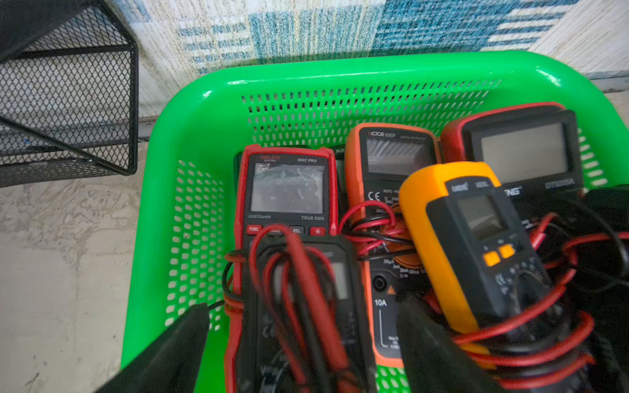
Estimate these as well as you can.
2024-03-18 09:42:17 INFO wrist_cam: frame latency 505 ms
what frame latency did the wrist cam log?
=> 505 ms
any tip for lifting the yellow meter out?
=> Grip the body and free the tangled leads first.
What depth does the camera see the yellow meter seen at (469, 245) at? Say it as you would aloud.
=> Ten centimetres.
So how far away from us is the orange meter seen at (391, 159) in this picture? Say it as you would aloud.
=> Eighteen centimetres.
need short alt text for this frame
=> Several handheld multimeters and their test leads piled in a perforated green basket.
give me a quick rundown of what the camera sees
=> A green plastic basket holds several handheld meters, with red and black test leads bundled on and around them. A black mesh organizer sits at the upper left on a pale surface, and a blue and white patterned fabric or mat is behind the basket. Dark, blurry gripper fingers show at the bottom edge.
